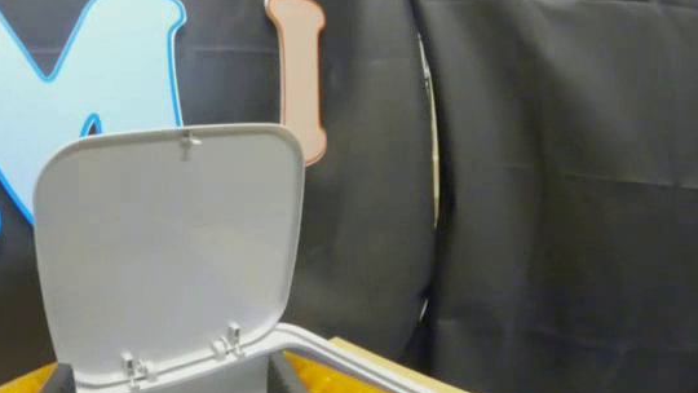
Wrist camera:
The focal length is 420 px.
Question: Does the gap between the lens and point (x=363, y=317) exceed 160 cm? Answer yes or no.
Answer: No.

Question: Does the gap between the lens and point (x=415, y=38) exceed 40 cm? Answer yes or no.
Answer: Yes.

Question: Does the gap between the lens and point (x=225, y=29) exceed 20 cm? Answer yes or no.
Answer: Yes.

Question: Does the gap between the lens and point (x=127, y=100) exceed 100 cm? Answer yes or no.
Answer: No.

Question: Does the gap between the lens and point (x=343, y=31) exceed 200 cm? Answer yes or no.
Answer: No.

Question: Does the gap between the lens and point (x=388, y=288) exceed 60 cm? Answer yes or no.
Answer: Yes.

